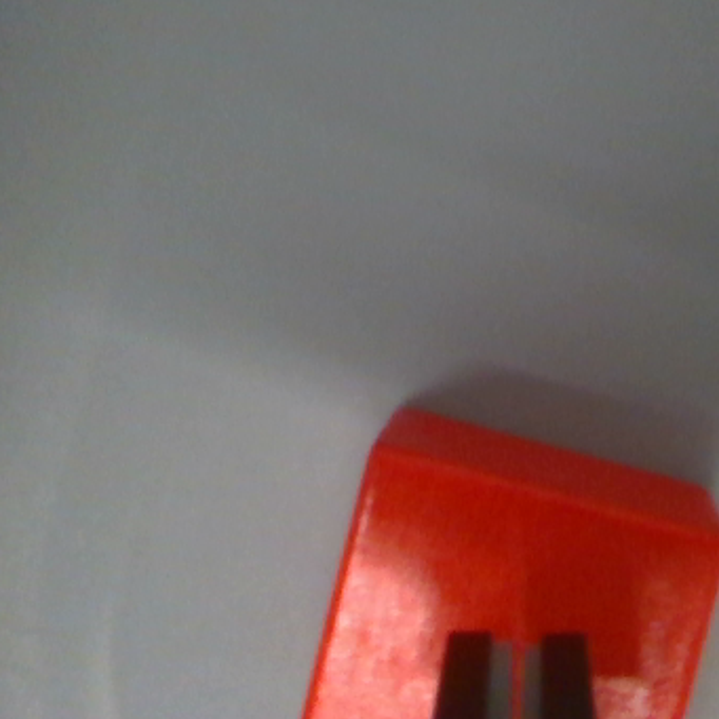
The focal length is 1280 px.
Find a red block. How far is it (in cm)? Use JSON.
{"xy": [519, 540], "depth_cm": 14.8}
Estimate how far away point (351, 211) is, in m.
0.164
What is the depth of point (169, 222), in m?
0.164
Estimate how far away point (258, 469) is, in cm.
16.7
